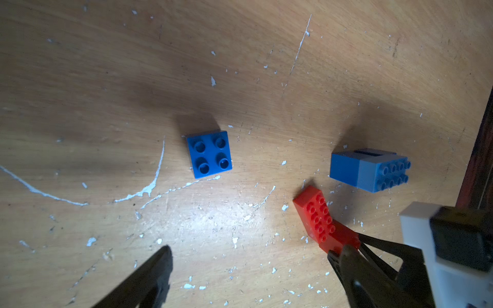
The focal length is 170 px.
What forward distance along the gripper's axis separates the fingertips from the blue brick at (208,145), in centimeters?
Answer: 6.2
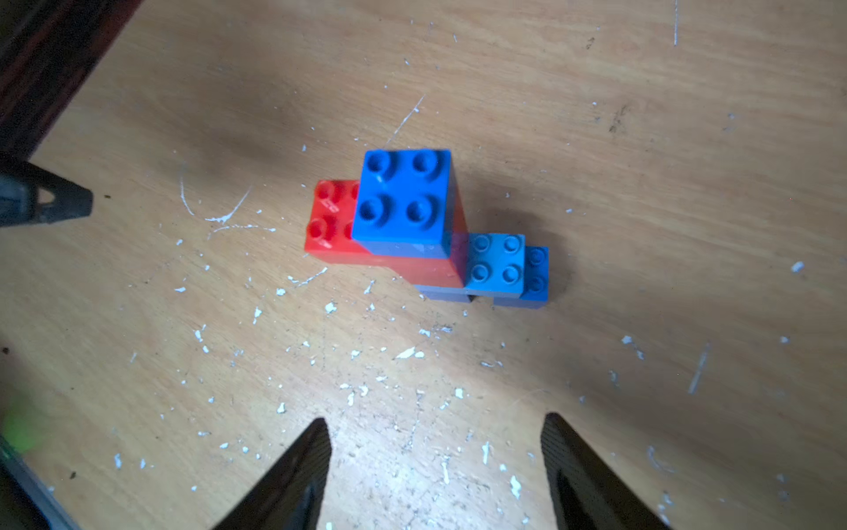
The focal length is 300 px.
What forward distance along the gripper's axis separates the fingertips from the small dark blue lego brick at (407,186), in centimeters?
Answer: 3.6
